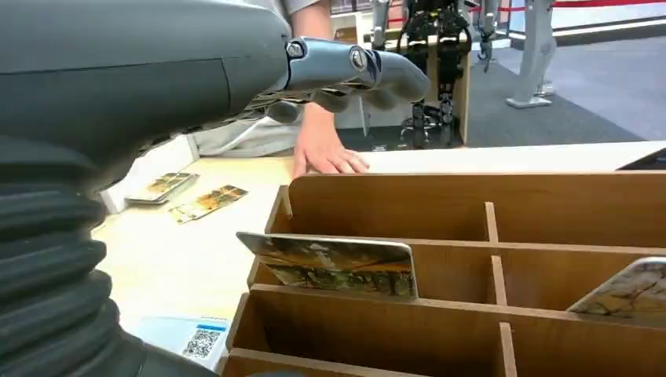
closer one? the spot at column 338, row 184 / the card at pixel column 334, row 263 card at pixel column 334, row 263
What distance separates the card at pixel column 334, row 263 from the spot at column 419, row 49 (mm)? 1642
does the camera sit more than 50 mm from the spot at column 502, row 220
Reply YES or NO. YES.
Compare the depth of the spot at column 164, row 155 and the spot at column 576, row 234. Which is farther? spot at column 164, row 155
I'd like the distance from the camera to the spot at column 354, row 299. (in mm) 105
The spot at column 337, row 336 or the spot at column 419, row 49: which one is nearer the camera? spot at column 337, row 336
